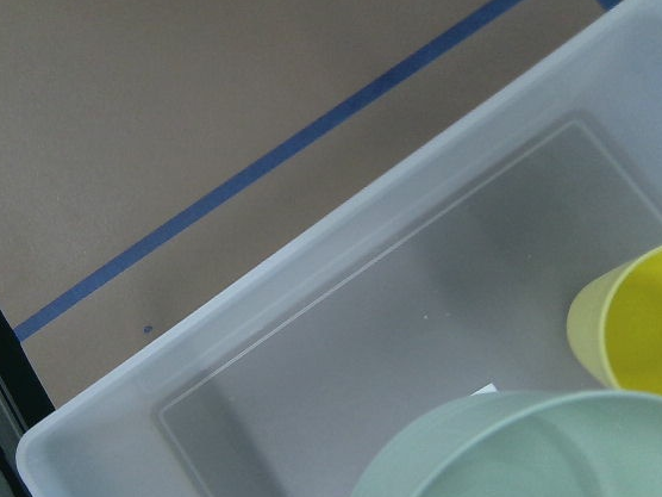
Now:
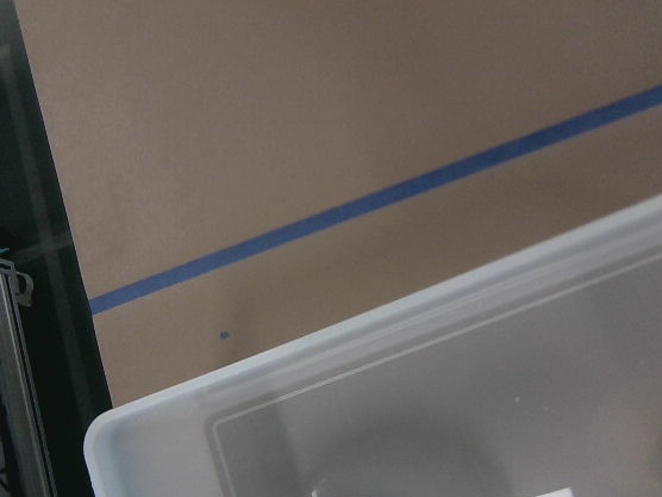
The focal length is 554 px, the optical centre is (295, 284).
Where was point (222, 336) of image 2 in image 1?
[145, 331]
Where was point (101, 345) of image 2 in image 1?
[38, 368]
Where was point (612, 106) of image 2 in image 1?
[450, 20]
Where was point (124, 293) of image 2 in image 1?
[45, 314]
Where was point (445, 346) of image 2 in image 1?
[351, 285]
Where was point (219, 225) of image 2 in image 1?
[117, 226]
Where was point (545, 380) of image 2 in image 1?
[446, 293]
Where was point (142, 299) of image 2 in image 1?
[64, 315]
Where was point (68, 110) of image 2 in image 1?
out of view
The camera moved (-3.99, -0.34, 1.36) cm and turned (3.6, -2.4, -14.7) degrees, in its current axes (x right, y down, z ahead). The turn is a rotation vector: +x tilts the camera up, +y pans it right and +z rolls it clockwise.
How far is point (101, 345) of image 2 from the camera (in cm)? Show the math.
In image 1: (38, 368)
Lens distortion: small
Without the rotation = (38, 368) rotated by (-3.6, 2.4, 14.7) degrees = (47, 337)
Shift in x = 47 − 101 = -54 px
Pixels from centre = 47 − 295 = -248 px
Depth = (focal length × move right − pixels from centre × move ahead) / shift = (554 × (-3.99) − (-248) × 1.36) / (-54) = (-2210.46 − (-337.28)) / (-54) = -1873.18 / (-54) = 34.7 cm
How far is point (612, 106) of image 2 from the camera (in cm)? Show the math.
In image 1: (450, 20)
Lens distortion: small
Without the rotation = (450, 20) rotated by (-3.6, 2.4, 14.7) degrees = (528, 107)
Shift in x = 528 − 612 = -84 px
Pixels from centre = 528 − 295 = 233 px
Depth = (focal length × move right − pixels from centre × move ahead) / shift = (554 × (-3.99) − 233 × 1.36) / (-84) = (-2210.46 − 316.88) / (-84) = -2527.34 / (-84) = 30.1 cm
